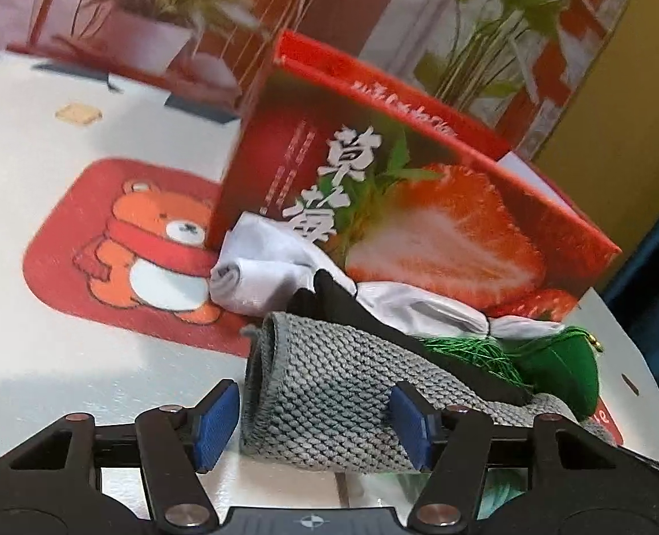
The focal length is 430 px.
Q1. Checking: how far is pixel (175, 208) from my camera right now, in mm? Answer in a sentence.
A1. Looking through the camera, pixel (175, 208) is about 287 millimeters away.

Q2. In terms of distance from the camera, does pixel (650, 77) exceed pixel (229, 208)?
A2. Yes.

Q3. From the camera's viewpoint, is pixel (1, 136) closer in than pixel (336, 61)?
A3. Yes.

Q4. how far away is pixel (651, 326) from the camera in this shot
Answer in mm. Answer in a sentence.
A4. Along the camera's viewing axis, pixel (651, 326) is 556 millimeters out.

